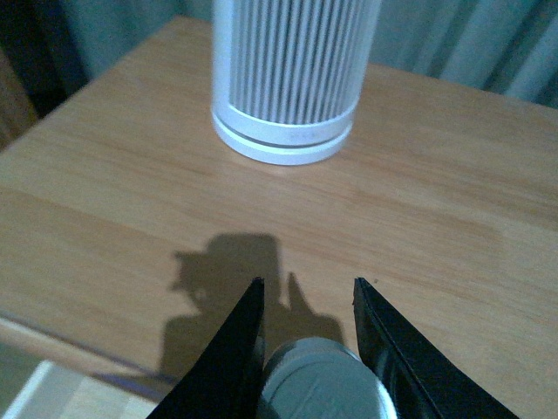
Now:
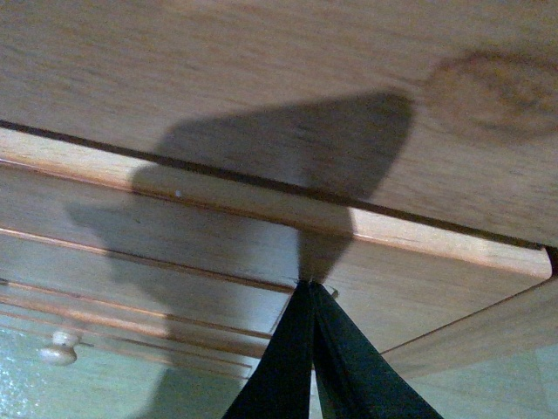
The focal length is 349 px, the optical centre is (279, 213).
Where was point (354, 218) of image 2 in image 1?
out of view
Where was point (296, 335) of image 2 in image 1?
on the gripper
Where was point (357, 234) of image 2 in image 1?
out of view
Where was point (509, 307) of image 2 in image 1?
out of view
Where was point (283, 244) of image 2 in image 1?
out of view
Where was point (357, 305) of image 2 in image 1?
out of view
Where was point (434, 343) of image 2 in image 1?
out of view
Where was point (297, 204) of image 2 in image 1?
out of view
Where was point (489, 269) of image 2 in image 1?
out of view
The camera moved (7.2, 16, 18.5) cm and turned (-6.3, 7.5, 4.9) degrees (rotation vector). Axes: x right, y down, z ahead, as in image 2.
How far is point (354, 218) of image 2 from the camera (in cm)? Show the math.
Same point in image 1: out of view, so can't triangulate
Depth by eye ≈ 6.9 cm
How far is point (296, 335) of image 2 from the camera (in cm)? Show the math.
Same point in image 1: it moves with the camera, so can't triangulate
Depth by eye ≈ 7.3 cm
